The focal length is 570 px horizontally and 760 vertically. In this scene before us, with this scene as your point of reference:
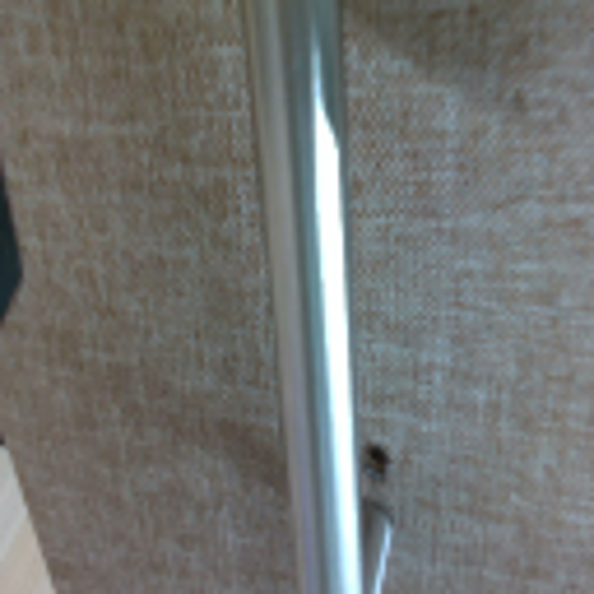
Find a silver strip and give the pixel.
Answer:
(313, 280)

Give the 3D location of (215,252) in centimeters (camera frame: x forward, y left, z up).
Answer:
(12.0, 1.7, 0.7)

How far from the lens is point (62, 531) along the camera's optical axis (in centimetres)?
16.8

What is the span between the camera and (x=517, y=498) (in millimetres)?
124

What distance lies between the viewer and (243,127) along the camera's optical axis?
0.108 metres

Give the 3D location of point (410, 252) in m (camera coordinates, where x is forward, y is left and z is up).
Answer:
(0.108, -0.021, 0.006)

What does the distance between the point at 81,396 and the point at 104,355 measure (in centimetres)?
1.4

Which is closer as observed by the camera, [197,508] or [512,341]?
[512,341]

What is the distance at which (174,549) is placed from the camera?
16.0 centimetres

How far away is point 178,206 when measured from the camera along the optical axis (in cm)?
11.8

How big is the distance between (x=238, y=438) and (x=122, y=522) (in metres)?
0.046

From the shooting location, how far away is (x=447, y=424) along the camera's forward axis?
12.1 centimetres

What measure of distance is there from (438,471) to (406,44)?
6.9 cm

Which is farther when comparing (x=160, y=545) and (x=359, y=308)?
(x=160, y=545)

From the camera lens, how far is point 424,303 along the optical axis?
0.111 meters

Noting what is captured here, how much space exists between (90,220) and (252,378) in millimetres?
44

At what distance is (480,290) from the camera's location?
10.8 centimetres
